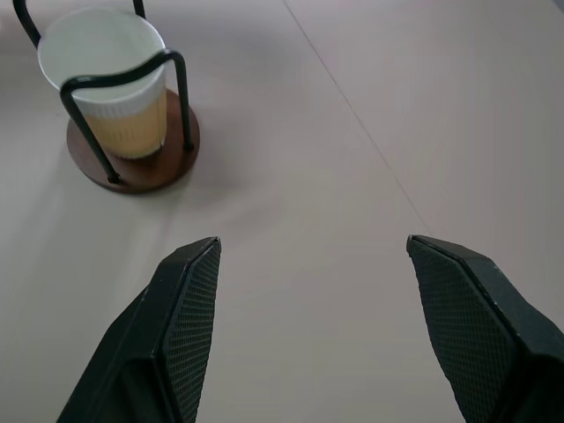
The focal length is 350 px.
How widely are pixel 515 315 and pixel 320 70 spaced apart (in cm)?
35.6

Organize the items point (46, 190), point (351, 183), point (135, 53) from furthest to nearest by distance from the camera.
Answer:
1. point (351, 183)
2. point (46, 190)
3. point (135, 53)

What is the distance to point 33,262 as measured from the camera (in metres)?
0.257

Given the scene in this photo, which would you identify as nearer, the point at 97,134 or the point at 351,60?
the point at 97,134

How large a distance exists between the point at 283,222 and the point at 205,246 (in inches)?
8.62

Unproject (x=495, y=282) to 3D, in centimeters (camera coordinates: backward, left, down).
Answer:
(-7.0, -4.4, 1.5)

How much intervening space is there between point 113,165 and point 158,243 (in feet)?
0.243

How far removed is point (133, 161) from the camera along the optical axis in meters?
0.287

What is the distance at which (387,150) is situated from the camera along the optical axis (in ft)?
1.193

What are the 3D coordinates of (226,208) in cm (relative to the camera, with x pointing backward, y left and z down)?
(-30.3, 4.4, -0.2)

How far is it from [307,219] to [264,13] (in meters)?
0.237

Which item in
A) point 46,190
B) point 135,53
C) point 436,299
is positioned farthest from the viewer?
point 46,190

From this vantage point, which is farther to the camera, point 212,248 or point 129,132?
point 129,132

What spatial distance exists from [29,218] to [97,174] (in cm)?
5.9

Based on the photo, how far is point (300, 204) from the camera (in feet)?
1.047

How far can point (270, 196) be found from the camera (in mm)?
315

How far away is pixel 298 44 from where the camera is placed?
378 mm

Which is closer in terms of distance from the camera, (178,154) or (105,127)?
(105,127)

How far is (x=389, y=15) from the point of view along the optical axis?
16.72 inches

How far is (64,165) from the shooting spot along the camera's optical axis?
0.932 ft

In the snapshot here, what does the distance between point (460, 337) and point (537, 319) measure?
16 millimetres

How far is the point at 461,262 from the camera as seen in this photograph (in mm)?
77

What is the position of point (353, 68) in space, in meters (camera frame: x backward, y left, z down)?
(-0.387, -0.085, -0.159)
